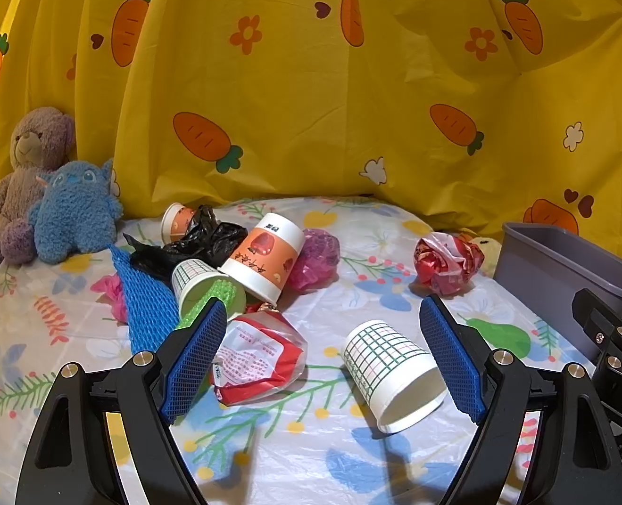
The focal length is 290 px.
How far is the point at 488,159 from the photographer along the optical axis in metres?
0.60

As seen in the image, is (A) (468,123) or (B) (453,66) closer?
(B) (453,66)

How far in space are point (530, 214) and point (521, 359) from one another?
1.527 ft

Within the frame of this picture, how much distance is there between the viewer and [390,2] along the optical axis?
0.43 m

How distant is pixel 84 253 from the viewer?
0.38m

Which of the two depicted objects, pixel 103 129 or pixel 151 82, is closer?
pixel 151 82

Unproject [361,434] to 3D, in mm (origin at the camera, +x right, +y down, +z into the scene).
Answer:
(37, 140, 184)

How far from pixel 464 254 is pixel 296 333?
0.23 metres

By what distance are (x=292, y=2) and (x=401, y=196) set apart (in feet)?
1.49

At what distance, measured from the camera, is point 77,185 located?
376mm

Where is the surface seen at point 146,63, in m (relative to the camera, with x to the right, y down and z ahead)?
(-0.273, -0.296, 0.334)

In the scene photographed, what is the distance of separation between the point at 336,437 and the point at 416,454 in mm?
62

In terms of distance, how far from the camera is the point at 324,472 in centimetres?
15.6

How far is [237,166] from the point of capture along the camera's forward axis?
0.57 meters

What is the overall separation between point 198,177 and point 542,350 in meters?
0.65

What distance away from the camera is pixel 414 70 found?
1.676ft

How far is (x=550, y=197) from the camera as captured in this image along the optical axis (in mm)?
469

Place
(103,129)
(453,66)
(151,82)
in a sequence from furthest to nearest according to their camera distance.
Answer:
(453,66)
(103,129)
(151,82)

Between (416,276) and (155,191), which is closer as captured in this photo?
(416,276)

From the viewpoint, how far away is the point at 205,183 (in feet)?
1.86

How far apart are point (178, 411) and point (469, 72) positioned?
742 mm

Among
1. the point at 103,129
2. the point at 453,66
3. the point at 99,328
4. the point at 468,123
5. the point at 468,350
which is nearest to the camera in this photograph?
the point at 468,350

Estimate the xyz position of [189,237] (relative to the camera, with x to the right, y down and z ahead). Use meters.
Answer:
(-0.169, -0.018, 0.374)
